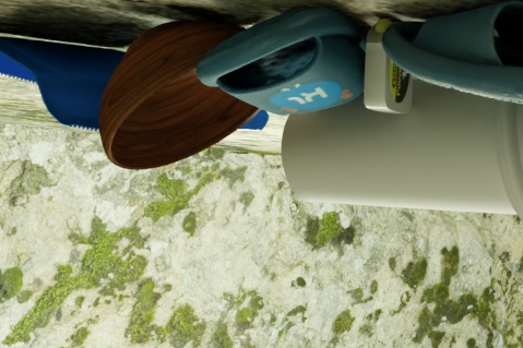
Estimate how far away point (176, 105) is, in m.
0.726
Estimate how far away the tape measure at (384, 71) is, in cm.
69.3
